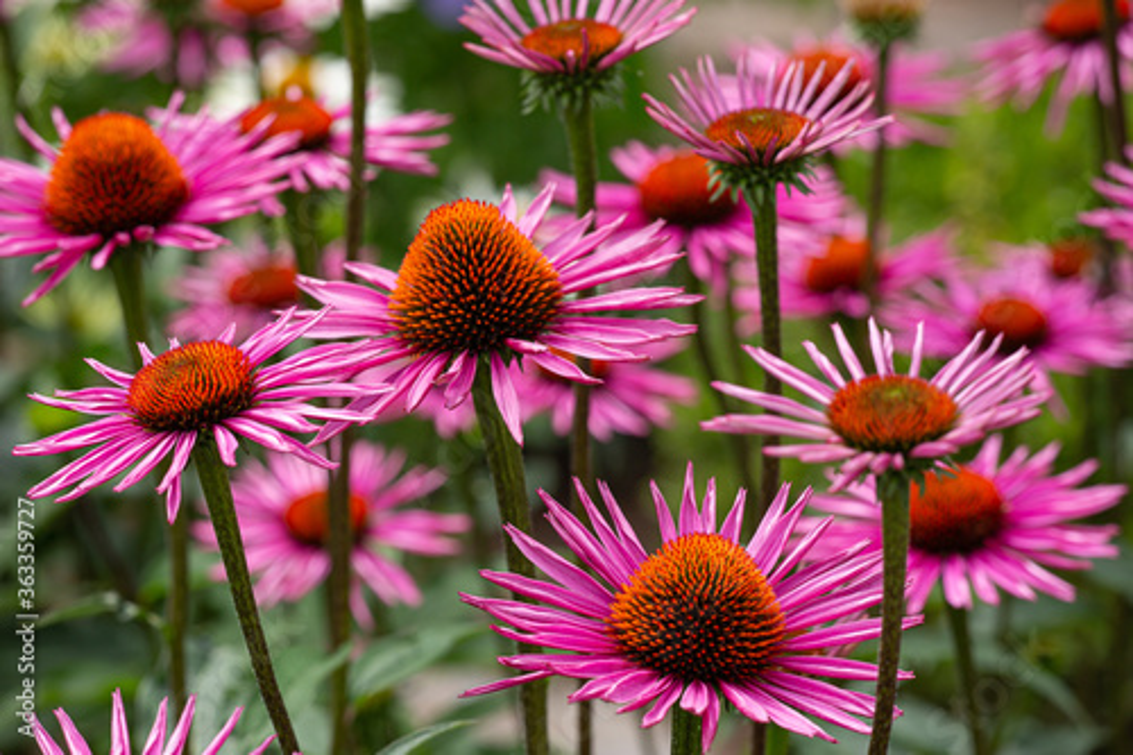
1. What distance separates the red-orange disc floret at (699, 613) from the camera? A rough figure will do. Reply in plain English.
Along the camera's viewing axis, the red-orange disc floret at (699, 613) is 38 centimeters out.
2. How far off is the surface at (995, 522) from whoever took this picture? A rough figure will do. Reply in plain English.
In camera coordinates, the surface at (995, 522) has a depth of 50 centimeters.
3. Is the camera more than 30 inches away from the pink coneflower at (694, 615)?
No
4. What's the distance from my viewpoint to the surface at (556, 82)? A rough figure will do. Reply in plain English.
Looking through the camera, the surface at (556, 82) is about 46 centimeters away.
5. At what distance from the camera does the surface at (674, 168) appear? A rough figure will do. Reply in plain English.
Along the camera's viewing axis, the surface at (674, 168) is 55 centimeters out.
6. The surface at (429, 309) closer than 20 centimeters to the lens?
No
